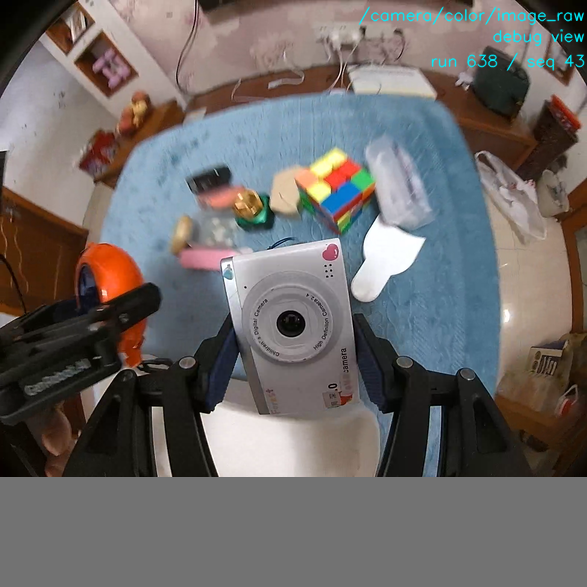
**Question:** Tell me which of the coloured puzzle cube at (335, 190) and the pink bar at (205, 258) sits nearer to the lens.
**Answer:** The coloured puzzle cube

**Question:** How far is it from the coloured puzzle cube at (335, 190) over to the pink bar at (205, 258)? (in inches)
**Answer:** ~6 in

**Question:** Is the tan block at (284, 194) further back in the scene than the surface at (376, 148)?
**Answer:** Yep

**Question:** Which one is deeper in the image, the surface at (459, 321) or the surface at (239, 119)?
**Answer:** The surface at (239, 119)

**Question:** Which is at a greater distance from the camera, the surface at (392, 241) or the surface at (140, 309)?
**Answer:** The surface at (392, 241)

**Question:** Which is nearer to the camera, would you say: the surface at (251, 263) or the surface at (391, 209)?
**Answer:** The surface at (251, 263)

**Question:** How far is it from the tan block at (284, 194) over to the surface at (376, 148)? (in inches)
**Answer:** ~4 in

